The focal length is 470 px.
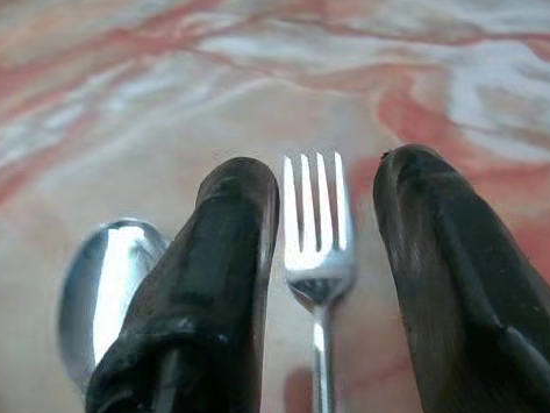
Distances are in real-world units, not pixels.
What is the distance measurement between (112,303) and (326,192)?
82 millimetres

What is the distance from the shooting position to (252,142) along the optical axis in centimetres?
21.4

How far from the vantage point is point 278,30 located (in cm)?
28.7

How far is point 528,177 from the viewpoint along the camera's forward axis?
171mm

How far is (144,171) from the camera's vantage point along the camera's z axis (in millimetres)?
215

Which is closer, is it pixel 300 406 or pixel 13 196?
pixel 300 406

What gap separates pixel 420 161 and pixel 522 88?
15.3cm

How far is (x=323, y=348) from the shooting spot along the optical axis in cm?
13.5

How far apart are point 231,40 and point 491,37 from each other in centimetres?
14.8

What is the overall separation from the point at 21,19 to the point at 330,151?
1.001 ft

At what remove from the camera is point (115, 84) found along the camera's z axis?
0.275m

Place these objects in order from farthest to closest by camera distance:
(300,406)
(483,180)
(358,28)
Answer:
(358,28) > (483,180) > (300,406)

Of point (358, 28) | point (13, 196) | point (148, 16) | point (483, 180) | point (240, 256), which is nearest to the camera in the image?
point (240, 256)

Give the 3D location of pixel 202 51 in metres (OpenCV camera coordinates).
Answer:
(-0.043, -0.092, 0.285)

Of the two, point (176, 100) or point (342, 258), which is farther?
point (176, 100)

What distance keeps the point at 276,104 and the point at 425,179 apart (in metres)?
0.162

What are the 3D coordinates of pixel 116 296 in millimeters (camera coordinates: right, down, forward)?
(-46, 26, 140)

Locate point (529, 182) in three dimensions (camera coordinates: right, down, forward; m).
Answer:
(0.095, -0.009, 0.169)

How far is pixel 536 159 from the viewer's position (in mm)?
176

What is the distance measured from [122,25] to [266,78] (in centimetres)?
14.2

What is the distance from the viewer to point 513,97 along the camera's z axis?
0.205m

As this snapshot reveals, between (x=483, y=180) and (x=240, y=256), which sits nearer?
(x=240, y=256)

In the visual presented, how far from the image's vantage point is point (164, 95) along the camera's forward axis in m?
0.257
